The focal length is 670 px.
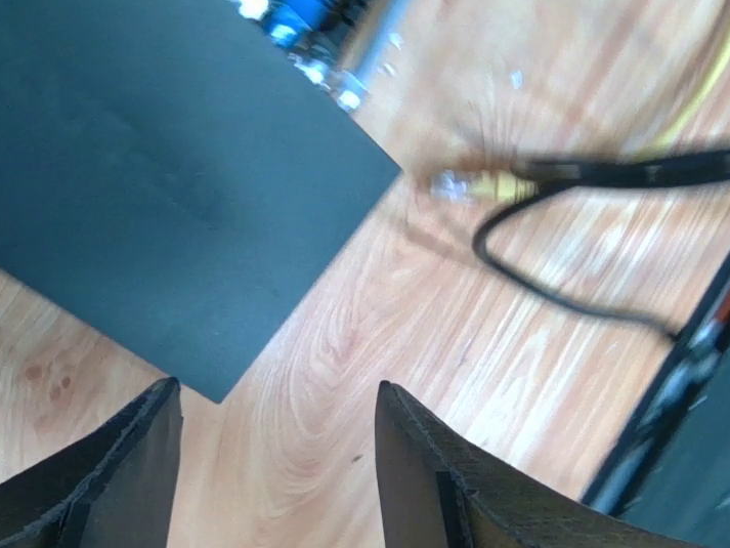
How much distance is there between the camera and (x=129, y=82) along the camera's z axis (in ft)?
0.580

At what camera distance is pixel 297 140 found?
204 millimetres

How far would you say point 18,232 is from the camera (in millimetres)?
174

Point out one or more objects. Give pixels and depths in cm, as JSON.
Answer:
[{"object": "switch", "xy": [47, 141], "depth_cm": 17.1}]

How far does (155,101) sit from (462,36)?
4.71 inches

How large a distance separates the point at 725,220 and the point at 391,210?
18.2 centimetres

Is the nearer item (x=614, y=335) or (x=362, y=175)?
(x=362, y=175)

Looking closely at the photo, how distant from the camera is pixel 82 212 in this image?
0.180 metres

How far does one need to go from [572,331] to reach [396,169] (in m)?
0.142

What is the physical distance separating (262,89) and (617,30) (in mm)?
159

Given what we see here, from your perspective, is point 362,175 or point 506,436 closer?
point 362,175

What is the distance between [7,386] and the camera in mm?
207

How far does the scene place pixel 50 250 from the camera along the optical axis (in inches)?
7.03

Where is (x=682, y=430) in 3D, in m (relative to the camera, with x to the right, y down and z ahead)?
(0.168, 0.085, 0.374)

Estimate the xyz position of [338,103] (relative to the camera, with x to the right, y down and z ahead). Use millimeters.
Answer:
(-9, -53, 211)

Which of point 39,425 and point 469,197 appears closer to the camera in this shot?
point 39,425

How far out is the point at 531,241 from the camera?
0.957 feet

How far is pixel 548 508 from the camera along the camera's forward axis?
0.271ft
